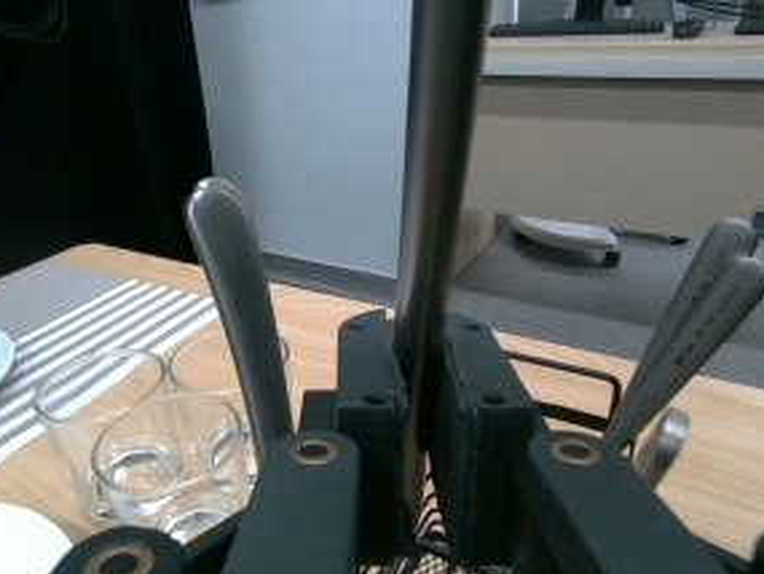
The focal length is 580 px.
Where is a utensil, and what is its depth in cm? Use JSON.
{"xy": [218, 223], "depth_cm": 14.8}
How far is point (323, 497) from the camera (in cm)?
6.2
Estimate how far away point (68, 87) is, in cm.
154.4
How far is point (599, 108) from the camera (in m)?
1.319
